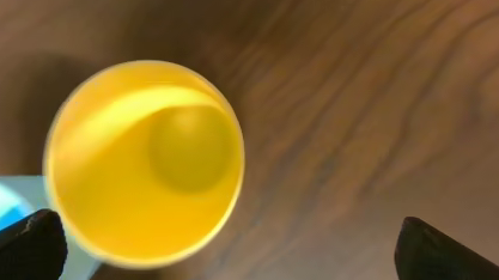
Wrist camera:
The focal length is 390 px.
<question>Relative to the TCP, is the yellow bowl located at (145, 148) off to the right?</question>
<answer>No</answer>
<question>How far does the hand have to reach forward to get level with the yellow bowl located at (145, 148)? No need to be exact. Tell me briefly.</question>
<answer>Still 12 cm.</answer>
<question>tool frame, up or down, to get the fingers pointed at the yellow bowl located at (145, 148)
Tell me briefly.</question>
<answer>Move the gripper down.</answer>
